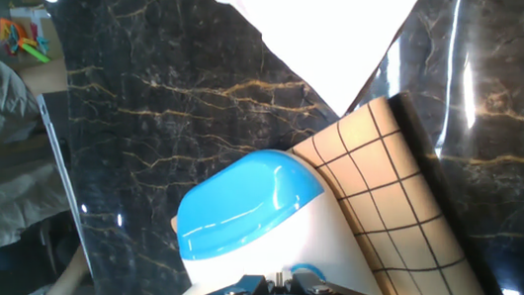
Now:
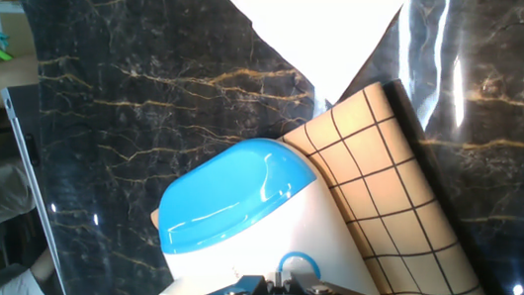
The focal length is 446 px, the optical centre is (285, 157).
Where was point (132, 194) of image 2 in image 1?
[155, 200]
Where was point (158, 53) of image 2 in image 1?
[176, 64]
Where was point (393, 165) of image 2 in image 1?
[398, 180]
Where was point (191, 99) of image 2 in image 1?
[206, 109]
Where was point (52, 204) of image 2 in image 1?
[83, 207]
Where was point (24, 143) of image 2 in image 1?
[58, 147]
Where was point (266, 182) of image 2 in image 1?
[276, 193]
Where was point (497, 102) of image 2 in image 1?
[503, 117]
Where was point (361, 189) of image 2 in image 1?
[368, 202]
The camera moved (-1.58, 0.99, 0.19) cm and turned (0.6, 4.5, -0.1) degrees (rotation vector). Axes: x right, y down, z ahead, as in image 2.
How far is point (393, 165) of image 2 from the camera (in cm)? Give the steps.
Match in image 1: (398, 180)
Lens distortion: small
With the camera's turn undone = (398, 180) rotated by (-0.6, -4.5, 0.1) degrees = (361, 184)
Parallax in x = 361 - 393 = -32 px
Pixels from centre = 361 - 285 = 76 px
Depth = (focal length * move right - pixels from centre * move ahead) / parallax = (446 * (-1.58) - 76 * 0.19) / (-32) = (-704.68 - 14.44) / (-32) = -719.12 / (-32) = 22.5 cm
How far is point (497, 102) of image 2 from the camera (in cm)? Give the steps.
Match in image 1: (503, 117)
Lens distortion: small
With the camera's turn undone = (503, 117) rotated by (-0.6, -4.5, 0.1) degrees = (461, 123)
Parallax in x = 461 - 497 = -36 px
Pixels from centre = 461 - 285 = 176 px
Depth = (focal length * move right - pixels from centre * move ahead) / parallax = (446 * (-1.58) - 176 * 0.19) / (-36) = (-704.68 - 33.44) / (-36) = -738.12 / (-36) = 20.5 cm
